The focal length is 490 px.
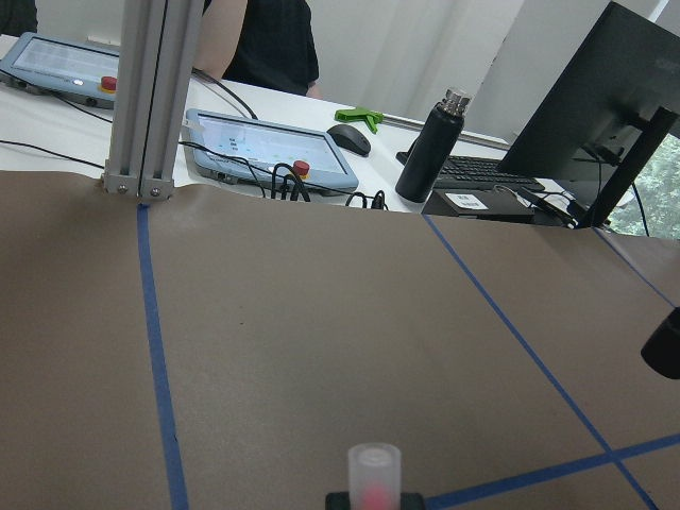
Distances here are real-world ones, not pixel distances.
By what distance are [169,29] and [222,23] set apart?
30.02 inches

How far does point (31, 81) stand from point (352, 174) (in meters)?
0.567

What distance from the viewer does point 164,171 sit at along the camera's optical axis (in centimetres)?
52.2

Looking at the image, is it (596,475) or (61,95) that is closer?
(596,475)

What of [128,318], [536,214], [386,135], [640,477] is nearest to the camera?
[128,318]

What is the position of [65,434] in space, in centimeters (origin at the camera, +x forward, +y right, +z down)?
(31.3, -17.5, 11.3)

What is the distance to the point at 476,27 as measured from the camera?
2.150 metres

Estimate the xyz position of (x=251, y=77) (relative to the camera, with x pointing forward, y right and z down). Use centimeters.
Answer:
(139.1, -25.0, -50.8)

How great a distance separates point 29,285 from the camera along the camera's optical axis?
39.3cm

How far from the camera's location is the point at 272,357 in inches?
16.60

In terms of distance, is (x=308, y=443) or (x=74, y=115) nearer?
(x=308, y=443)

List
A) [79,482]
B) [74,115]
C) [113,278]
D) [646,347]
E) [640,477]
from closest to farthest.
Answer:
[646,347] → [79,482] → [113,278] → [640,477] → [74,115]

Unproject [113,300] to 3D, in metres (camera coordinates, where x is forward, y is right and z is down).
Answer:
(0.411, -0.189, 0.036)

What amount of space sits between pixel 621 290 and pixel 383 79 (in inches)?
80.40

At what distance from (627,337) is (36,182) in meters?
0.732

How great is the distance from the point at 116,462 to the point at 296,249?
0.300 m

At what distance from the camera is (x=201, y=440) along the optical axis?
1.119ft

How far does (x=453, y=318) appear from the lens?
0.557 m

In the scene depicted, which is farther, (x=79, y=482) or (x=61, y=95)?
(x=61, y=95)

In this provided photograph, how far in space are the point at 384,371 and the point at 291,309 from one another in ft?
0.346

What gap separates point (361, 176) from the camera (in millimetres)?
1030

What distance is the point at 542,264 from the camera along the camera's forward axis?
74.9cm

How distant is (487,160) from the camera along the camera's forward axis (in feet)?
4.430
